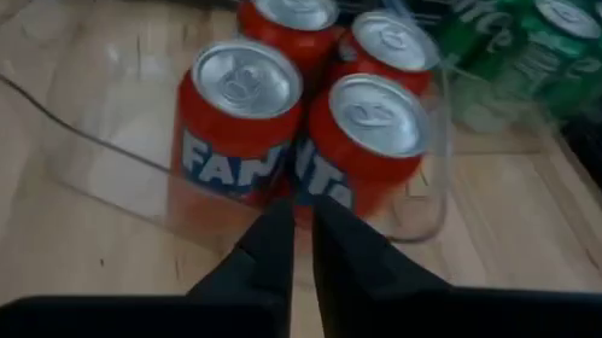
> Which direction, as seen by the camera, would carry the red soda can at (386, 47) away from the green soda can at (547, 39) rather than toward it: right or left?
left
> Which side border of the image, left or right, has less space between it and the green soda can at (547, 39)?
right
